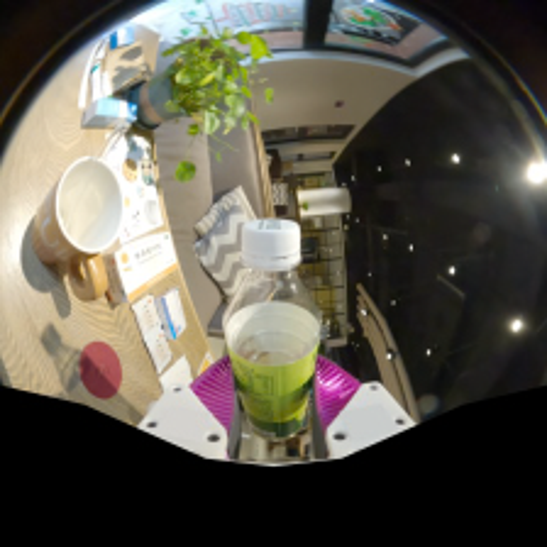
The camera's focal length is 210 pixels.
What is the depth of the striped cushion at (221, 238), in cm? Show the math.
Actual size ≈ 42.7 cm
Edges: (219, 284), (223, 208)
Size in the image = sqrt((223 - 219)^2 + (284 - 208)^2) = 76 px
Depth = focal length * actual size / size in the image = 210 * 42.7 / 76 = 118.0 cm
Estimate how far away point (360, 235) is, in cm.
546.3
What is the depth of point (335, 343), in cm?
649.4
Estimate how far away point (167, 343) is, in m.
0.391
